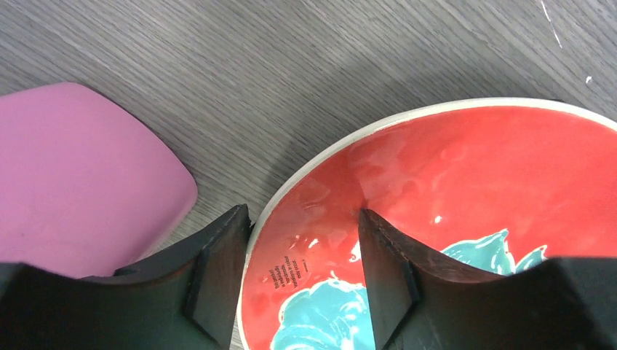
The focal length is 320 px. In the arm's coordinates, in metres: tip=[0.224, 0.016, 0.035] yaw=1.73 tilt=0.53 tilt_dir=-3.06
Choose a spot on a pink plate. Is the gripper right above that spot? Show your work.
Pink plate: pixel (484, 173)
Going straight down, the gripper lands at: (301, 214)
Error right in the image ≈ 0.080 m
Error up in the image ≈ 0.023 m
Image right, in the arm's axes = (cos(yaw), sin(yaw)) = (cos(1.73), sin(1.73)) = (-0.159, 0.987)
Image up, in the arm's axes = (-sin(yaw), cos(yaw)) = (-0.987, -0.159)
Move = error right × image right + error up × image up = 0.080 × (-0.159, 0.987) + 0.023 × (-0.987, -0.159) = (-0.035, 0.075) m
New position = tip + move = (0.224, 0.016) + (-0.035, 0.075) = (0.189, 0.091) m
Length of the move = √((-0.035)² + 0.075²) = 0.083 m
Lined up (within 0.02 m)? 0.083 ≥ 0.02, so no
